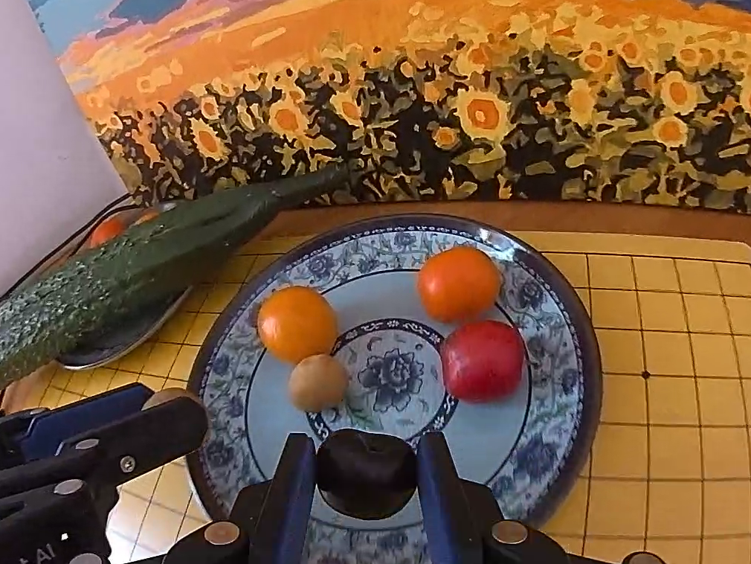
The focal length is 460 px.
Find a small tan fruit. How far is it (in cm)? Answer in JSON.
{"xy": [317, 382], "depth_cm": 17.9}
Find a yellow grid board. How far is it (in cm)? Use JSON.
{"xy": [701, 424], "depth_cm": 14.4}
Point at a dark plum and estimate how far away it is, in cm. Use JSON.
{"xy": [367, 475], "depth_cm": 11.6}
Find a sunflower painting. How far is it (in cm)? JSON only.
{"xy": [442, 51], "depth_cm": 19.0}
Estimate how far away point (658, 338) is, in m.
0.171
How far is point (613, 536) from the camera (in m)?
0.134
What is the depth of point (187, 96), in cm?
24.2
